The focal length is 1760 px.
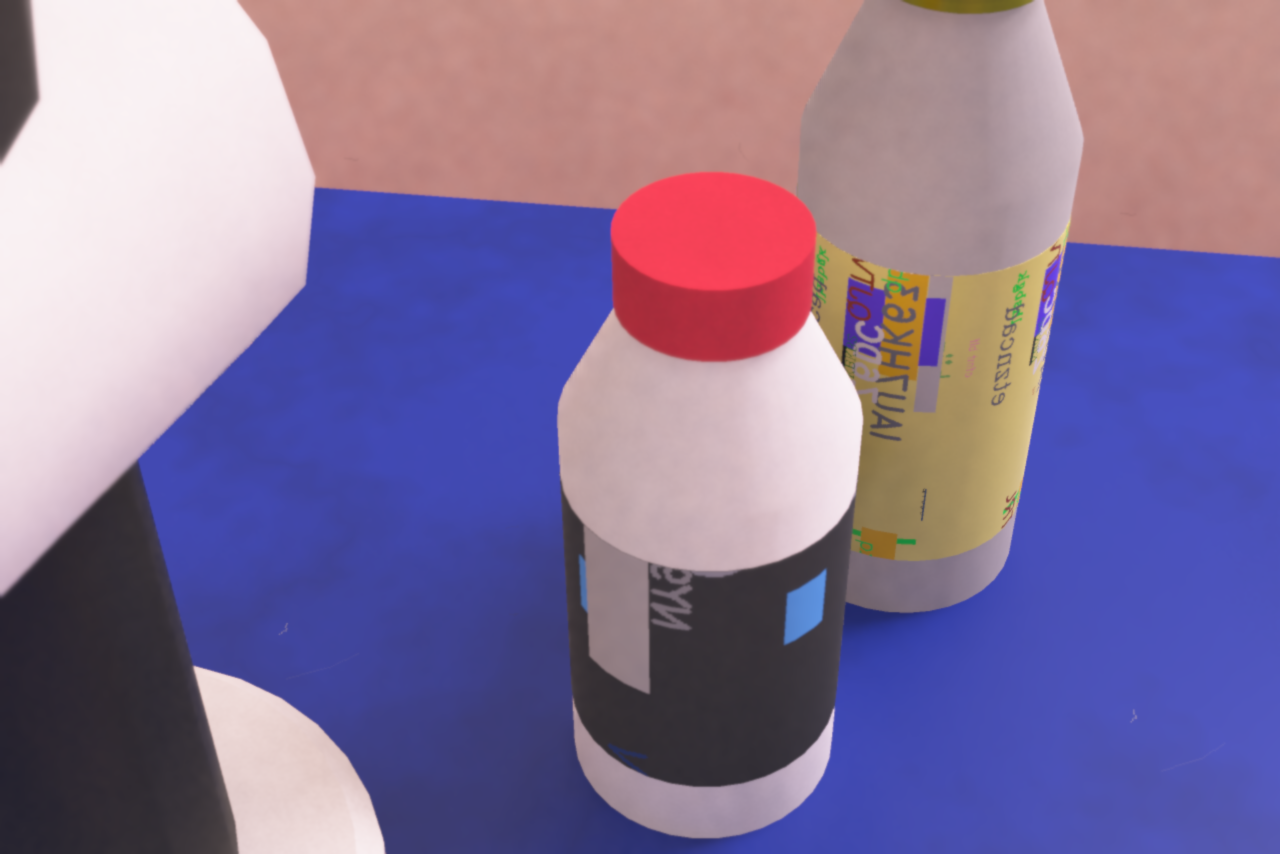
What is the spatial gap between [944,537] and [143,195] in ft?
0.66

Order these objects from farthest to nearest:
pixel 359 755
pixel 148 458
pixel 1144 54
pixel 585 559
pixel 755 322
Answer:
pixel 1144 54 > pixel 148 458 > pixel 359 755 > pixel 585 559 > pixel 755 322

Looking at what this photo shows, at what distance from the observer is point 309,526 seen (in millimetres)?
376

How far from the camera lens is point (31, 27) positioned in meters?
0.17

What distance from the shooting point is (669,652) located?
283 millimetres

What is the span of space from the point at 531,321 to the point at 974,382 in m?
0.14

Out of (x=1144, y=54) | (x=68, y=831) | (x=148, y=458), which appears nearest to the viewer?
(x=68, y=831)

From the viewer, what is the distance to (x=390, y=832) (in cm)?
31.7

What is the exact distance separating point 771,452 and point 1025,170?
2.78 inches

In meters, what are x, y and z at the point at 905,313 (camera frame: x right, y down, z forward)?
(0.046, -0.020, 0.306)

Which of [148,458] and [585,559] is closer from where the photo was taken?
[585,559]

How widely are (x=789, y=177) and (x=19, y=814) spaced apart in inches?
19.82

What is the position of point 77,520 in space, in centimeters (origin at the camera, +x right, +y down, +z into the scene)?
(-6.3, 1.1, 19.8)

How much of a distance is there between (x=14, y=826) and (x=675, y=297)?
0.362ft

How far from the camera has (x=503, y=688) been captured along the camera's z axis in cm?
34.2

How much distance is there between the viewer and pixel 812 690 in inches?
11.82

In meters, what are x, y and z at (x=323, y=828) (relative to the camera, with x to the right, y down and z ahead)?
(-0.050, 0.063, 0.276)

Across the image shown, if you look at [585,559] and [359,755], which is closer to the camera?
[585,559]

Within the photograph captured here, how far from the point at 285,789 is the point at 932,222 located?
14.0cm

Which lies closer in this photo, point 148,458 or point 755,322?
point 755,322

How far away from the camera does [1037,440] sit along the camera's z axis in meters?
0.39

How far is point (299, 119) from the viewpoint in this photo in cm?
69.0

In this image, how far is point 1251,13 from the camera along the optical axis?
1.986 feet
